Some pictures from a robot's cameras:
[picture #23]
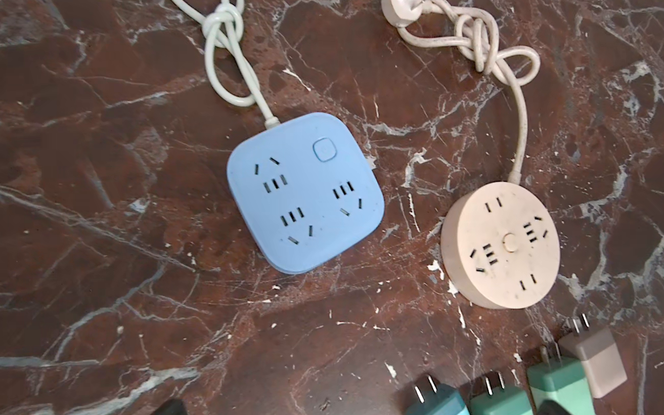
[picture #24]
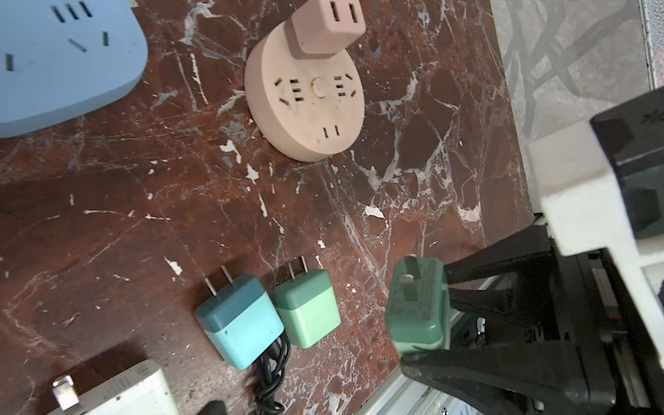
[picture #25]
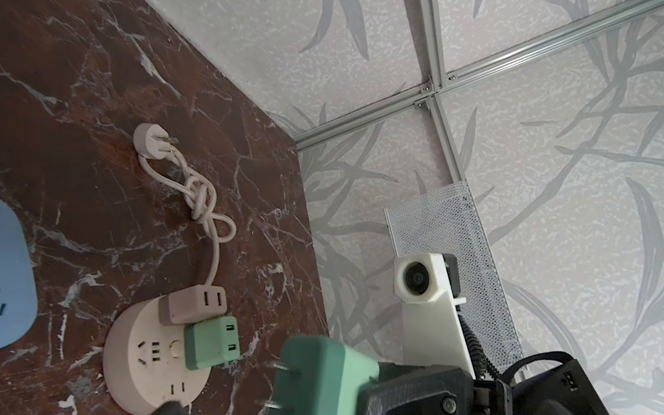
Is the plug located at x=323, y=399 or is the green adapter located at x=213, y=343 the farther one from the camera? The green adapter.
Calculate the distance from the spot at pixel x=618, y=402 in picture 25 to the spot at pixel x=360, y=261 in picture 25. 56 cm.
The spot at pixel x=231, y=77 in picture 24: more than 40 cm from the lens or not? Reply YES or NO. NO.
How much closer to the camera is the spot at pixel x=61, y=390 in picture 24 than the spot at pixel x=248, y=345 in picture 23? 7 cm.
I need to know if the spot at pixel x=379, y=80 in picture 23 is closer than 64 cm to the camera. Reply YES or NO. YES.
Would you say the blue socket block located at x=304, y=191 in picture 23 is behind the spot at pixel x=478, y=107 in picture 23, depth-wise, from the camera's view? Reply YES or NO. NO.
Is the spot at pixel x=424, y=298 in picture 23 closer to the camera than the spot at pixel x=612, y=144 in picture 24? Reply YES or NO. NO.
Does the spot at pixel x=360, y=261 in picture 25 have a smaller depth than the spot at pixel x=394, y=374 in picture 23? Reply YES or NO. NO.
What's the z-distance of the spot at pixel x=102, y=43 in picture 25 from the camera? 42 cm.
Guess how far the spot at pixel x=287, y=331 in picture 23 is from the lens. 26 cm.
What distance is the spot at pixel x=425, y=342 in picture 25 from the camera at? 23 cm.
